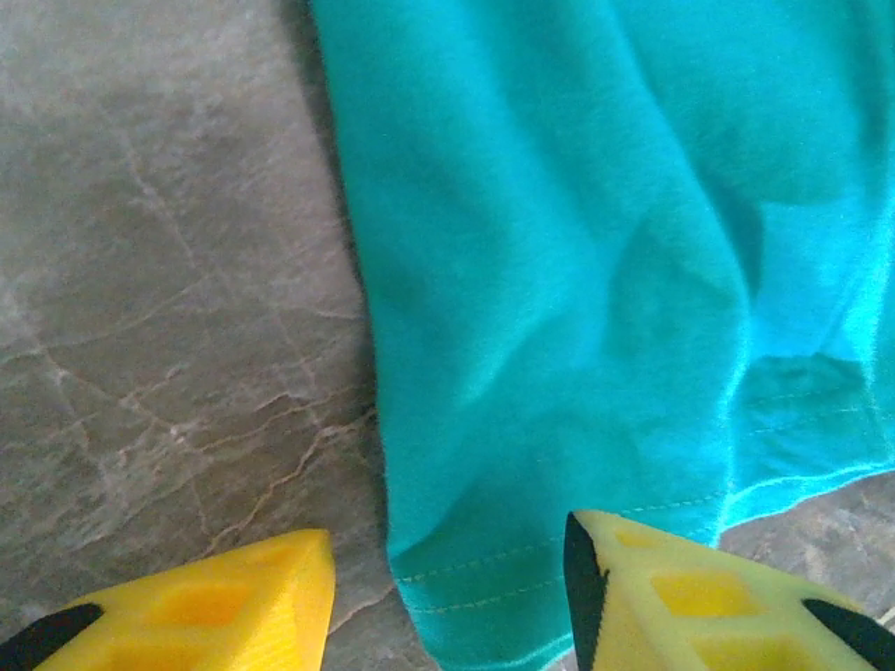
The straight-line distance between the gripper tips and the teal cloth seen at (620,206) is 6.8 cm.
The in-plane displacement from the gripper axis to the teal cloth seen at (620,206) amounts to 3.2 cm to the right and 4.9 cm up.
